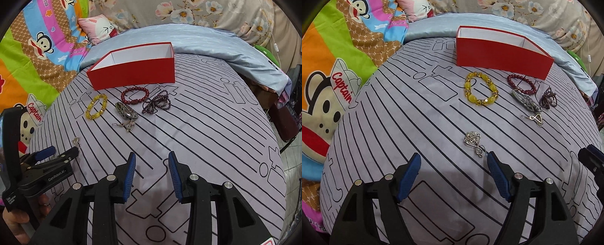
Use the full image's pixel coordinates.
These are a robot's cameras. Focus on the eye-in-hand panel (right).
What depth does the camera see the small silver filigree charm near 473,140 at, in m? No need to be exact. Answer in a sentence. The camera is separated from the small silver filigree charm near 473,140 by 0.14 meters.
How much further from the lens than the spot at 370,169 is the spot at 432,94, in m? No need to be exact. Answer in a sentence. Taking the spot at 370,169 as the reference, the spot at 432,94 is farther away by 0.06 meters.
Between the spot at 513,98 and the spot at 502,41, how much farther out is the latter, in m? No need to be exact. Answer in a sentence. Relative to the camera, the spot at 502,41 is deeper than the spot at 513,98 by 0.12 meters.
